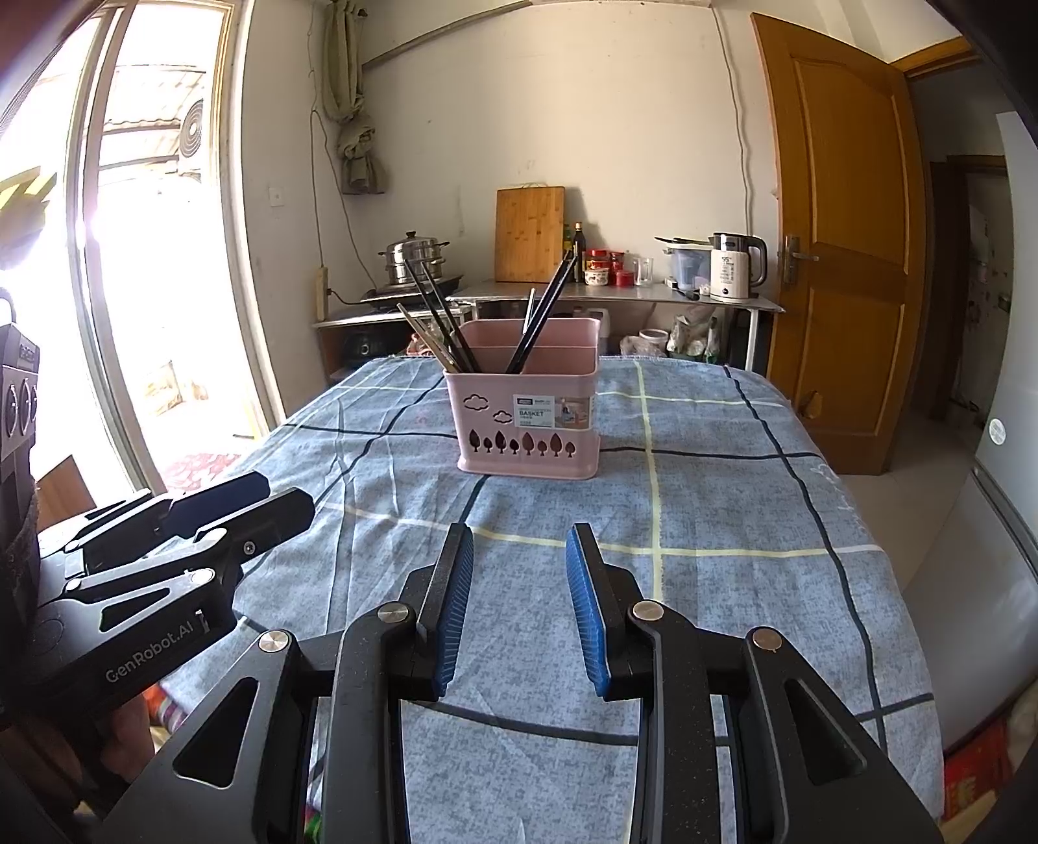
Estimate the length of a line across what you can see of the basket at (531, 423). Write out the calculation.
Real size ~ 14.0 cm
Edges: (450, 400), (594, 398)
Size in the image = sqrt((594 - 450)**2 + (400 - 398)**2) = 144 px
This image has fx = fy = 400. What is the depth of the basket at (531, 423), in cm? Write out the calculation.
Depth = focal length * real size / size in the image = 400 * 14.0 / 144 = 38.9 cm
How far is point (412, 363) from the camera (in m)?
0.75
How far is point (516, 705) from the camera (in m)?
0.20
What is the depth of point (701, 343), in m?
1.54
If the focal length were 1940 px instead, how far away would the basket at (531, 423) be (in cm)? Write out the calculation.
Depth = focal length * real size / size in the image = 1940 * 14.0 / 144 = 188.6 cm
